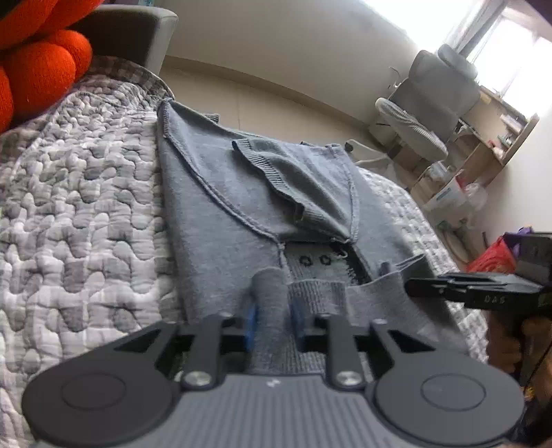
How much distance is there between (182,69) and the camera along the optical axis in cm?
156.4

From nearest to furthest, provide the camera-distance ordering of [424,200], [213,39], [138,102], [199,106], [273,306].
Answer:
[273,306]
[138,102]
[199,106]
[213,39]
[424,200]

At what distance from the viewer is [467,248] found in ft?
5.231

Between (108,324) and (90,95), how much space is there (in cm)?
32.3

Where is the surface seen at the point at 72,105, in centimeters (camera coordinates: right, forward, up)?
(-25.9, 22.2, 17.8)

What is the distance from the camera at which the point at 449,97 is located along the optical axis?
1.193 m

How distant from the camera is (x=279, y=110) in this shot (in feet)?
5.451

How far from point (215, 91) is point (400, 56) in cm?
164.7

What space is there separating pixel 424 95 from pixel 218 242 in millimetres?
1766

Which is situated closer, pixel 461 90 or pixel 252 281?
pixel 252 281

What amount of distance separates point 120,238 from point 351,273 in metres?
0.201

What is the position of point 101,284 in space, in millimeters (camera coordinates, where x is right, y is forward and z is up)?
(-108, 135, -27)

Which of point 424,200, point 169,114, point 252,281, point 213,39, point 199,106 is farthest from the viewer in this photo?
point 424,200

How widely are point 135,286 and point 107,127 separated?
22.6cm

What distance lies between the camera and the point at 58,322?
0.108 m

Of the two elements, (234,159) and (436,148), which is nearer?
(234,159)

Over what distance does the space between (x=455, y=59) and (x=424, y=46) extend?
2.334 feet

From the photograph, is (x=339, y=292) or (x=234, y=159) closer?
(x=339, y=292)

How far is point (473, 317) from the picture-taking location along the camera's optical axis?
1.014 feet

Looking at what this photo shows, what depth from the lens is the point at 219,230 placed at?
194 mm

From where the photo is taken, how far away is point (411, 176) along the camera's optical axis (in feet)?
6.676

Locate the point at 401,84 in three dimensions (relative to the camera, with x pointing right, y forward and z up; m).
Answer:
(0.846, 1.300, 1.039)

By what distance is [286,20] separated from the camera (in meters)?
1.387
